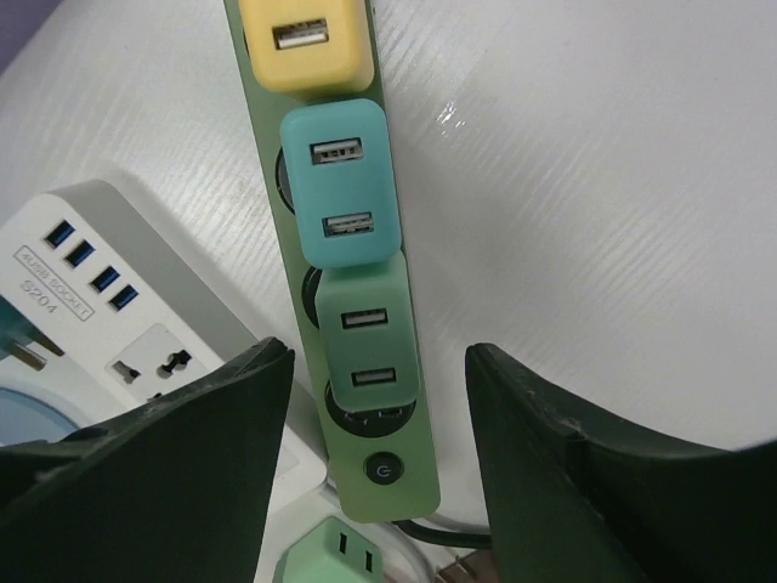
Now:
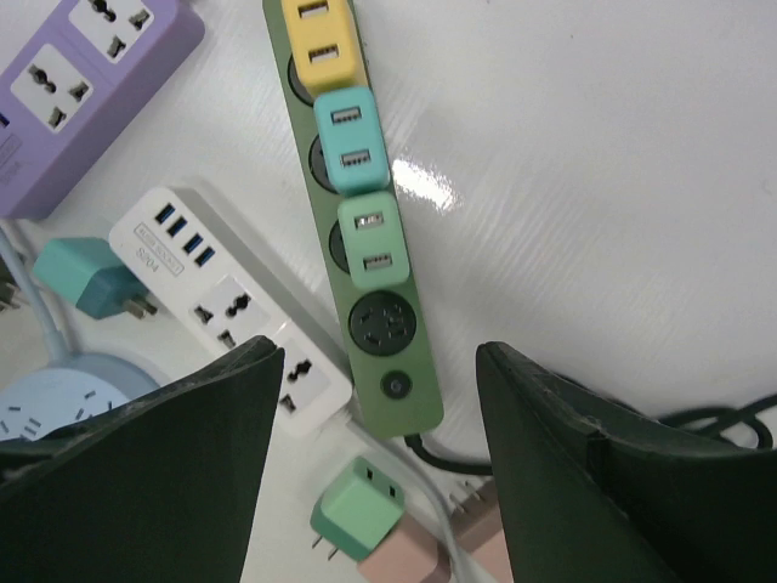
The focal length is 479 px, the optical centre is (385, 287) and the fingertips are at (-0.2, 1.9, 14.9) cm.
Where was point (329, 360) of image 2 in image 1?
[298, 436]
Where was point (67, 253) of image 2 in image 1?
out of view
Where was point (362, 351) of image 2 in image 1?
[341, 429]
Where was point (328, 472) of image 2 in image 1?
[294, 529]
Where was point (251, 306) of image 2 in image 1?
[193, 365]
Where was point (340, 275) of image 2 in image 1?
[315, 333]
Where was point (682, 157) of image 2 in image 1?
out of view
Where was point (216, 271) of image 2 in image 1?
[141, 317]
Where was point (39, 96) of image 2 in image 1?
out of view
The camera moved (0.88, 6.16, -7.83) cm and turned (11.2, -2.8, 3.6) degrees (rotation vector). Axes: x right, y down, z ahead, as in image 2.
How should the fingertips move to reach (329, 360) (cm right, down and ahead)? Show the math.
Same point in image 1: (298, 436)
Lens distortion: small
Without the rotation = (298, 436) rotated by (-11.2, 2.8, -3.6) degrees = (329, 550)
Shift in y = 550 - 360 = 190 px
Pixels from centre = 550 - 287 = 263 px
Depth = (focal length * move down - pixels from centre * move ahead) / shift = (479 * 6.16 - 263 * (-7.83)) / 190 = (2950.64 - (-2059.29)) / 190 = 5009.93 / 190 = 26.4 cm
Right of the camera = (x - centre x) * depth / focal length = (329 - 385) * 26.4 / 479 = -3.1 cm
Down from the camera = (y - centre y) * depth / focal length = (360 - 287) * 26.4 / 479 = 4.0 cm
Offset = (right, down, depth) - fingertips = (-3.1, 4.0, 26.4) - (-0.2, 1.9, 14.9) = (-2.9, 2.1, 11.5) cm
Would closing now pinch that exact spot? no
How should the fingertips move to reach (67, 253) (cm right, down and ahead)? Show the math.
Same point in image 1: out of view, so can't triangulate
Depth ≈ 25.1 cm
Right of the camera ≈ -16.9 cm
Down from the camera ≈ -1.8 cm
Offset = (right, down, depth) - fingertips = (-16.9, -1.8, 25.1) - (-0.2, 1.9, 14.9) = (-16.7, -3.7, 10.2) cm
Would closing now pinch that exact spot? no
